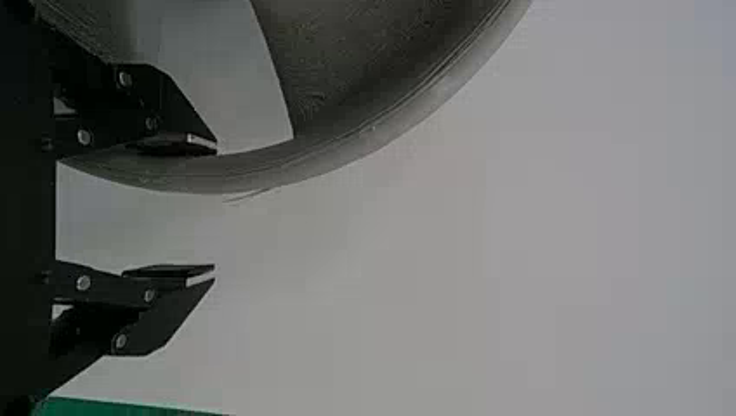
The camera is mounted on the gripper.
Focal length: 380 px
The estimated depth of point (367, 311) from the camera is 0.23 meters.
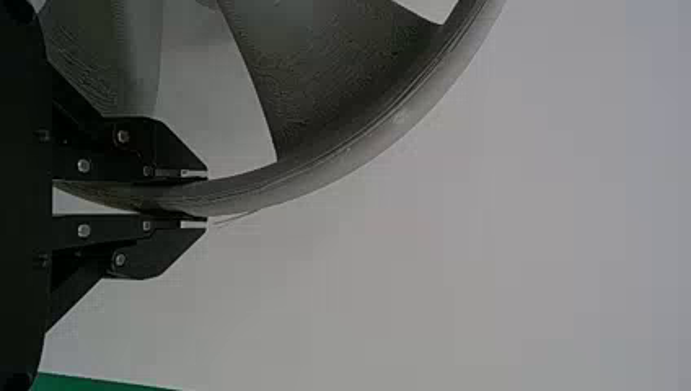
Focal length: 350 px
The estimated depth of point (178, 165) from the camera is 0.13 meters.
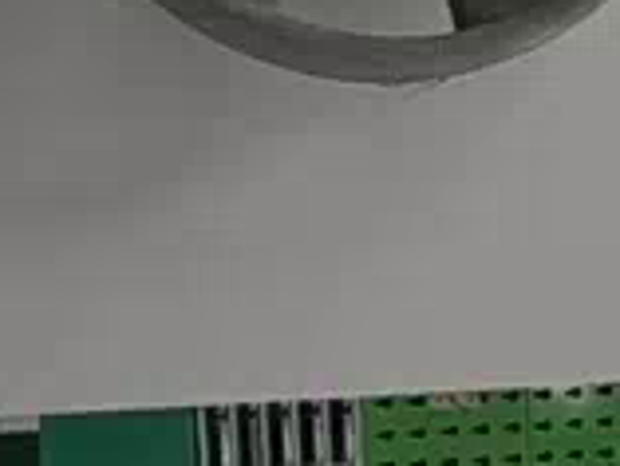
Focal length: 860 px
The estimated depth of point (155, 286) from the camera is 0.42 meters.
